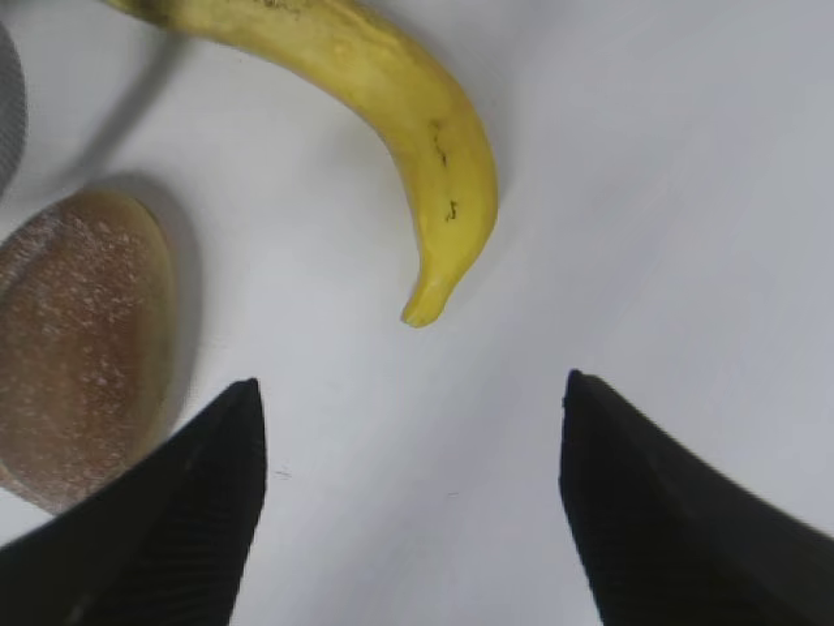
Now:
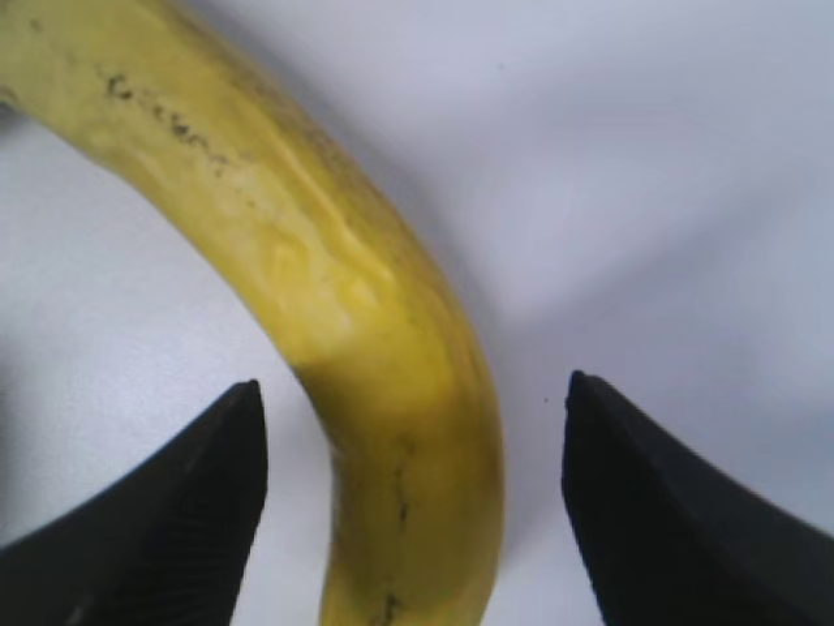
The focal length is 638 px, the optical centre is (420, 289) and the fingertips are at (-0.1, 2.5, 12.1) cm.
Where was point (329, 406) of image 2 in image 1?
[387, 123]
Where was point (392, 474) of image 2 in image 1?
[433, 141]
